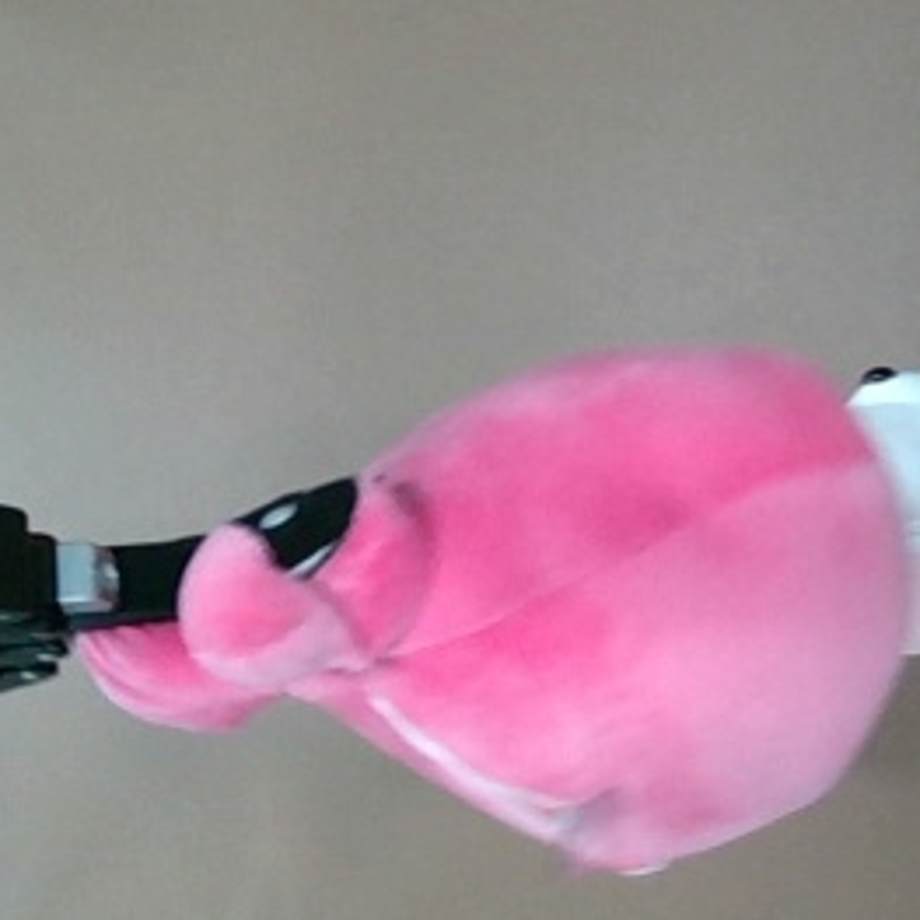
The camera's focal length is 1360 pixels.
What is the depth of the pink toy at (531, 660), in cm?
24.6
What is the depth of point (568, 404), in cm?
24.3
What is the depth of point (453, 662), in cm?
22.2
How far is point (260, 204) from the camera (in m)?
1.06
